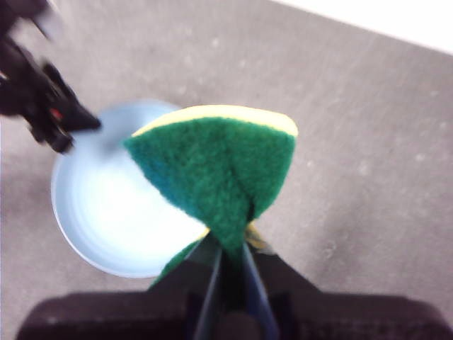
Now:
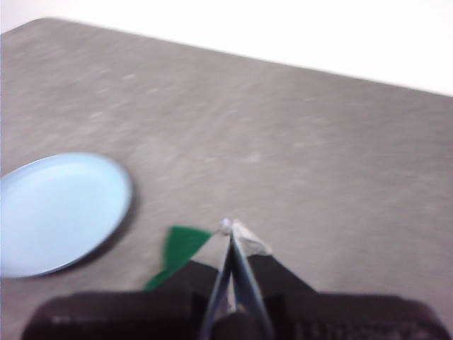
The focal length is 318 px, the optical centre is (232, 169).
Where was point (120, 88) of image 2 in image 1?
[207, 57]
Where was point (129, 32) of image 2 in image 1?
out of view
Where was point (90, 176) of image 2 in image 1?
hidden
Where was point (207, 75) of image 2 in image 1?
[306, 47]
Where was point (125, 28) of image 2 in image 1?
out of view
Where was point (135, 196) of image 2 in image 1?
hidden
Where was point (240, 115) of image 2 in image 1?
[345, 107]
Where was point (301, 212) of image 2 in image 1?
[421, 252]
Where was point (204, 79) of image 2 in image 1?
[303, 53]
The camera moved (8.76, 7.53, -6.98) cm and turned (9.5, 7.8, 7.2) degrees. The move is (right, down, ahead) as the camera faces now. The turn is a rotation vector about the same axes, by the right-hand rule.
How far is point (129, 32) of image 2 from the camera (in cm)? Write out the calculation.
Same point in image 1: out of view, so can't triangulate
Estimated depth ≈ 87.7 cm
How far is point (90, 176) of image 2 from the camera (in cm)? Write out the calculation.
Same point in image 1: hidden, so can't triangulate
Estimated depth ≈ 49.0 cm
